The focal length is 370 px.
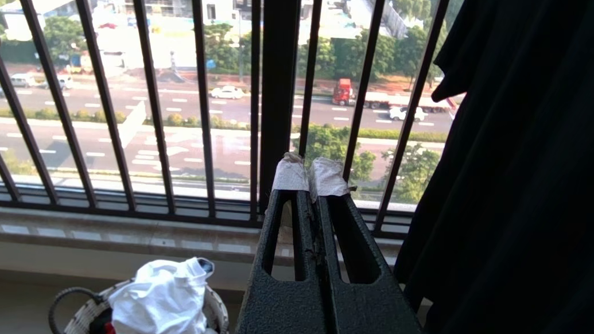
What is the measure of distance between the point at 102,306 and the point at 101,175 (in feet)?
1.325

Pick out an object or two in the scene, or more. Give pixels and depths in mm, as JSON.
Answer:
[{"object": "black garment", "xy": [538, 174], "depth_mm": 430}]

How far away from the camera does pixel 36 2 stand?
80.0 cm

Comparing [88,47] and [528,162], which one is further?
[88,47]

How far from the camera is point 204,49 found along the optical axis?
0.854 m

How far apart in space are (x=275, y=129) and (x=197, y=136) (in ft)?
0.717

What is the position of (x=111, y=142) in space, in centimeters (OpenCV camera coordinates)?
(-52.5, -7.2, 103.1)

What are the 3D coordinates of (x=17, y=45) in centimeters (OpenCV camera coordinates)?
(-66.5, -28.8, 86.0)

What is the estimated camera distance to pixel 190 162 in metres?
1.074

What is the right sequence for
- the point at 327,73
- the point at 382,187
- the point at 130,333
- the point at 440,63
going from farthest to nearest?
1. the point at 382,187
2. the point at 327,73
3. the point at 130,333
4. the point at 440,63

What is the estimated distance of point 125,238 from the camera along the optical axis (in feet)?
3.627

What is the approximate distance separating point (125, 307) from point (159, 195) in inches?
16.90

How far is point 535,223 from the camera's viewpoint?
1.388 feet

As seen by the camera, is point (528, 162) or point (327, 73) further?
point (327, 73)

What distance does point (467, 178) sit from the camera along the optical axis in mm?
496

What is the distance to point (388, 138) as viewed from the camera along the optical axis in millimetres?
998

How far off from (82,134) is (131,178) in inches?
7.20

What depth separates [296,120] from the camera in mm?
986
